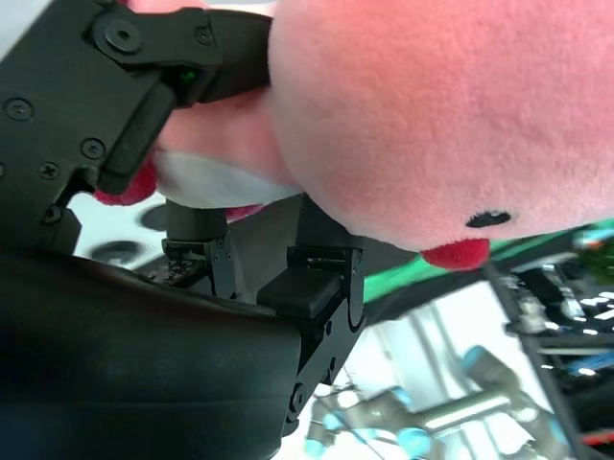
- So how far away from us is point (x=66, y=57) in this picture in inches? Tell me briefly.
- 2.6 inches.
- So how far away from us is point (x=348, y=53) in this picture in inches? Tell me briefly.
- Maybe 2.4 inches.
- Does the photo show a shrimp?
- nope
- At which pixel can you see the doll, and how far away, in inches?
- (x=432, y=115), 2.5 inches
